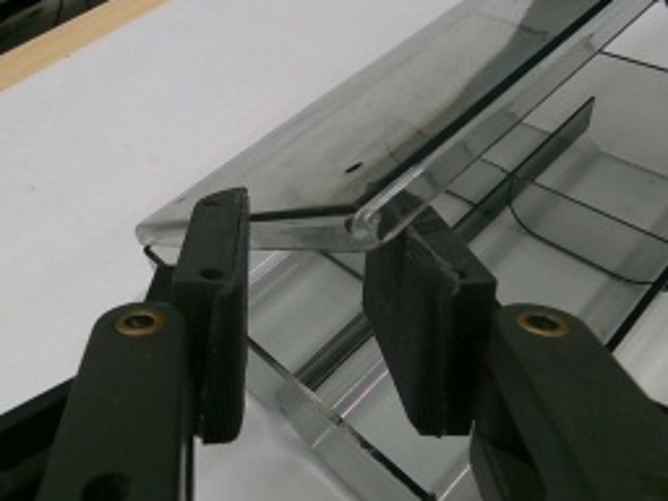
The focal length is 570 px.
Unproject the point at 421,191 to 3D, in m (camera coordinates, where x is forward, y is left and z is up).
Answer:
(0.092, -0.014, 0.009)

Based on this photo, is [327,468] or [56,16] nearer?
[327,468]

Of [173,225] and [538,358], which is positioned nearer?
[538,358]

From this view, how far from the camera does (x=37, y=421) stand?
0.063m

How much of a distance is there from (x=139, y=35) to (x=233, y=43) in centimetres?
7.2

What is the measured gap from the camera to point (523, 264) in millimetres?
220

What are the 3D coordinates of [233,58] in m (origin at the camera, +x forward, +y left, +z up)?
(0.338, 0.062, 0.117)

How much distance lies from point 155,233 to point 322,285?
0.224 feet

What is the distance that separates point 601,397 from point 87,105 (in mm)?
324

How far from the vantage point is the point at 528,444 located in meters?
0.066

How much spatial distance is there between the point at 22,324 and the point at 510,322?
20.5cm

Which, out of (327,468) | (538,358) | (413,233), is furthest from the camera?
(327,468)

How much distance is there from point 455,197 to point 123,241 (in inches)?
5.70

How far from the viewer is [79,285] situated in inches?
8.99

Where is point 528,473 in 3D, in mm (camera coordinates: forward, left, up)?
(72, -23, -27)

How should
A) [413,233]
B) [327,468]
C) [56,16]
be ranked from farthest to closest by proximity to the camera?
[56,16]
[327,468]
[413,233]

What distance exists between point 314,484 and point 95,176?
0.187 metres

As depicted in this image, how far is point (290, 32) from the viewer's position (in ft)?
1.156

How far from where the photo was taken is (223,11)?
380 millimetres

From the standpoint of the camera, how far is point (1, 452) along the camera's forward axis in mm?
60

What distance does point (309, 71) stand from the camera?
322 millimetres

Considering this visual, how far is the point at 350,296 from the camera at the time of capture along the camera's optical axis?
0.215 meters

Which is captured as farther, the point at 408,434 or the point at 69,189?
the point at 69,189
